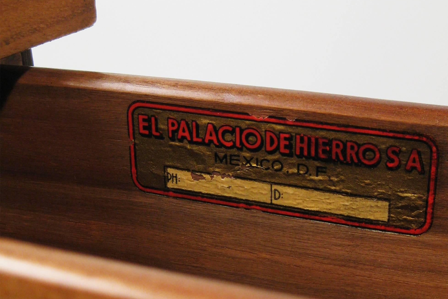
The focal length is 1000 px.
depth of the blank write-in box on label at column 278, row 195
Answer in cm.
Answer:
23.9 cm.
depth of the red border on label at column 298, row 125
Answer in cm.
Answer:
23.0 cm.
depth of the surface at column 422, row 295
Answer in cm.
Answer:
23.7 cm.
depth of the surface at column 335, row 146
Answer in cm.
Answer:
22.9 cm.
